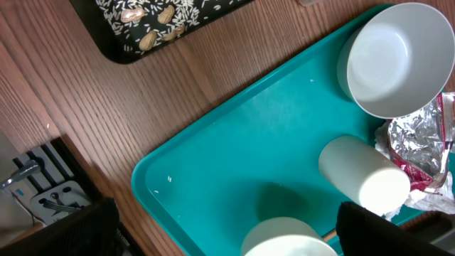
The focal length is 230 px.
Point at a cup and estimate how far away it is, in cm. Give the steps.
Pixel: (359, 171)
Endpoints: (348, 196), (379, 153)
Size in pixels = sqrt((379 - 348)**2 + (196 - 153)**2) = 53 px
Actual size ~ 6.1 cm
Depth = focal length * actual size / size in pixels = 230 * 6.1 / 53 = 26.5 cm
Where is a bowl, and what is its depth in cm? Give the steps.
Pixel: (397, 57)
Endpoints: (369, 22), (431, 100)
Size in pixels = sqrt((431 - 369)**2 + (100 - 22)**2) = 100 px
Actual size ~ 11.4 cm
Depth = focal length * actual size / size in pixels = 230 * 11.4 / 100 = 26.2 cm
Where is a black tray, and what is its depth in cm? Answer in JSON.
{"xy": [112, 43], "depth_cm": 25.8}
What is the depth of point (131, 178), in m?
0.306
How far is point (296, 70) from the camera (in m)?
0.288
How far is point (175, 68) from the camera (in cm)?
28.1
